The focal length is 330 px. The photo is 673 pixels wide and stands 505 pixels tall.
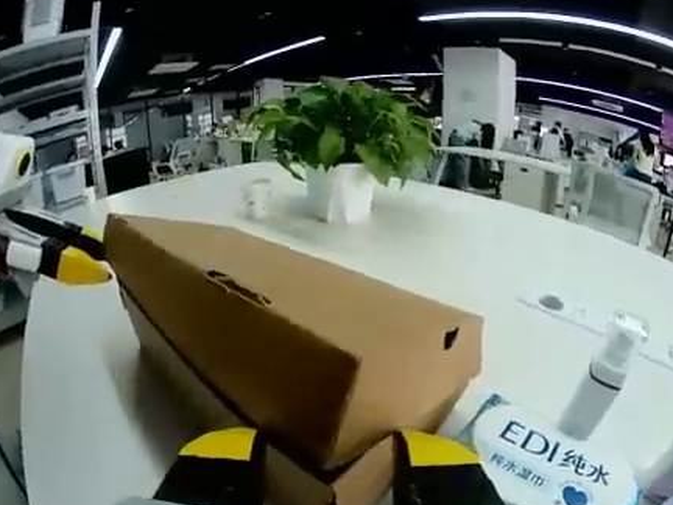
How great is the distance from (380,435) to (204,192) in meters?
1.097

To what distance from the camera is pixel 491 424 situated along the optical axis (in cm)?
15.3

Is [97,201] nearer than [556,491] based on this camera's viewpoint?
No

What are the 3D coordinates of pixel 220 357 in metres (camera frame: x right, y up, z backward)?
(-0.047, -0.042, -0.123)

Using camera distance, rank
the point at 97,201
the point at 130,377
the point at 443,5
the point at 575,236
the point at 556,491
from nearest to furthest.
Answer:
the point at 556,491 → the point at 130,377 → the point at 575,236 → the point at 97,201 → the point at 443,5

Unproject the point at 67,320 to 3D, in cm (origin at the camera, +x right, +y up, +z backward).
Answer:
(-37.8, -8.7, -34.2)

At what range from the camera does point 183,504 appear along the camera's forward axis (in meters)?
0.055

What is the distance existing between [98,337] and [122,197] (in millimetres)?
1072

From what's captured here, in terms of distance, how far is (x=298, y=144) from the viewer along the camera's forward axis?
0.628 m

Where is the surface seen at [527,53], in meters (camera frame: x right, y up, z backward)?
(3.361, 3.585, -4.323)

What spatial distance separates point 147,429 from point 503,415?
0.263m

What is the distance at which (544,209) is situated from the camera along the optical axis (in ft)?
9.026

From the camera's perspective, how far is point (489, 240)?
2.005ft

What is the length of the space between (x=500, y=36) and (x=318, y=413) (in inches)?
231.79

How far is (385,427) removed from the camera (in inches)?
4.19

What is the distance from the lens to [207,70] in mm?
5647

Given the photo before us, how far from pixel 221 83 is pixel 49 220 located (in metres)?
7.110

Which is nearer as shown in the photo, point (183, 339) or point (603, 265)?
point (183, 339)

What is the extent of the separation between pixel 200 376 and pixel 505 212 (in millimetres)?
892

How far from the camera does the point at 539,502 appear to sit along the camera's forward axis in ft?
0.319

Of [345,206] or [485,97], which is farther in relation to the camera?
[485,97]

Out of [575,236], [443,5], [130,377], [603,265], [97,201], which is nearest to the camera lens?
[130,377]

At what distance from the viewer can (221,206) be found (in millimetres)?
856
